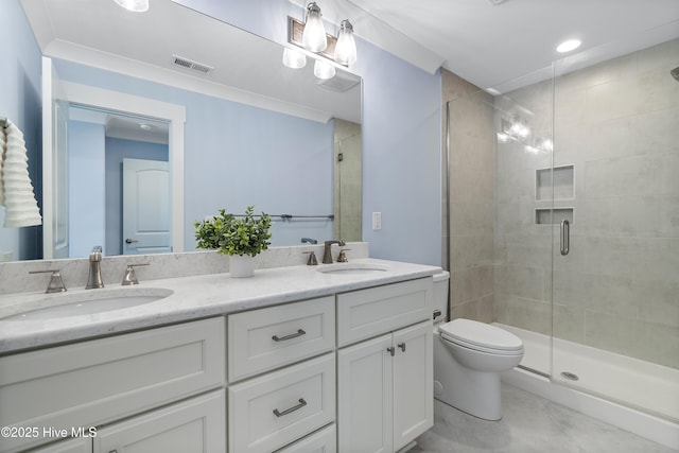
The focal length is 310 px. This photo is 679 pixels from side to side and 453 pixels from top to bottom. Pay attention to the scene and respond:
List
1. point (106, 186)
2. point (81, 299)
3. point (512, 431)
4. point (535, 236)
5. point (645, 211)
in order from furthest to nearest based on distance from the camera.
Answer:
point (535, 236) → point (645, 211) → point (512, 431) → point (106, 186) → point (81, 299)

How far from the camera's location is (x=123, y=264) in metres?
1.15

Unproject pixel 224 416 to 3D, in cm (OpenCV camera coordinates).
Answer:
(-32, 52, 84)

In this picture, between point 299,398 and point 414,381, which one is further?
point 414,381

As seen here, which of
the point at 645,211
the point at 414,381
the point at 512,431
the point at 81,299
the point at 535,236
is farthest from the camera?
the point at 535,236

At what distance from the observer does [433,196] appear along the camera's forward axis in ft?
7.66

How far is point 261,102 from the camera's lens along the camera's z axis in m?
1.54

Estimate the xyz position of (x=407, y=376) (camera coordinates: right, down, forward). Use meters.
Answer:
(0.31, 0.67, 1.36)

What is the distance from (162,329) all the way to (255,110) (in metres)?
1.13

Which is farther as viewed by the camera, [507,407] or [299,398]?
[507,407]

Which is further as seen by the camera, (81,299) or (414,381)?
(414,381)

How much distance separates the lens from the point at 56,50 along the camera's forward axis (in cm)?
107

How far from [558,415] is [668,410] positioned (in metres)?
0.52

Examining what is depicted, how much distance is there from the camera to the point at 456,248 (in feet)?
8.19

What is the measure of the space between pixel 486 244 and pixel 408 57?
1.72m

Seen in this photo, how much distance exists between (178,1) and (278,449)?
1724 mm

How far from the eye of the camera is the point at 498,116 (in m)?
2.79

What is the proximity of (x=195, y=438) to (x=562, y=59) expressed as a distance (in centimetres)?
312

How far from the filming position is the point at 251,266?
129cm

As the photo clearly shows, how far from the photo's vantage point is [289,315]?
0.98m

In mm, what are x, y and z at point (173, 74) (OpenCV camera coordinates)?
(-701, -640, 1287)

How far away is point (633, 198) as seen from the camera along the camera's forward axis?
2.13 m

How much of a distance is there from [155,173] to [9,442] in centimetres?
92
